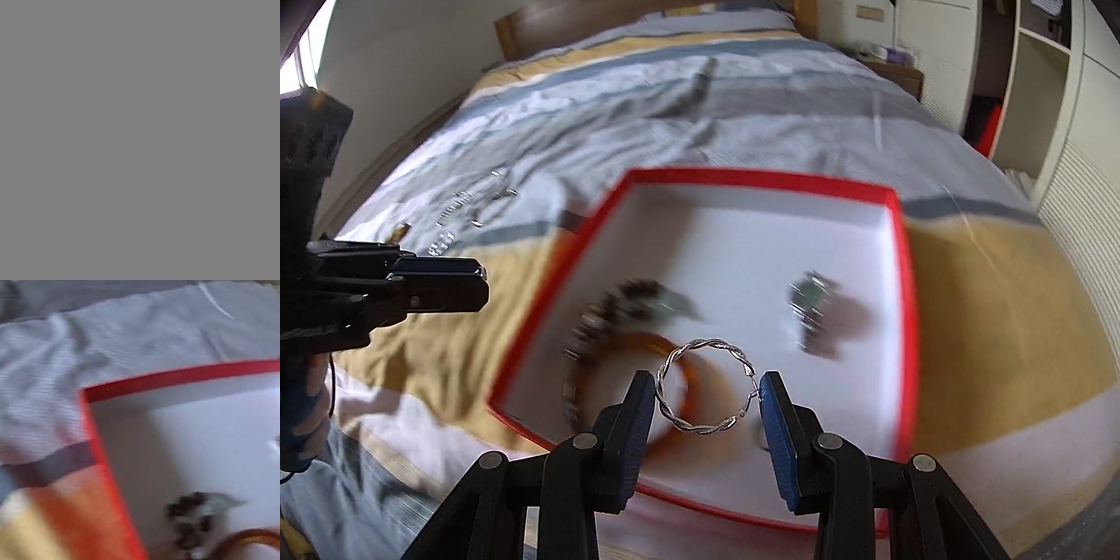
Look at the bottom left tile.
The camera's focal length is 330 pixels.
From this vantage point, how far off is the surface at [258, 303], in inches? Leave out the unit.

18

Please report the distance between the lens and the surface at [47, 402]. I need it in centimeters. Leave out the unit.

26

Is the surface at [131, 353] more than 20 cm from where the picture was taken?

yes

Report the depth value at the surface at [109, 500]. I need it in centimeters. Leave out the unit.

21

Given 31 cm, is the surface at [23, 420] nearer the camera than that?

yes

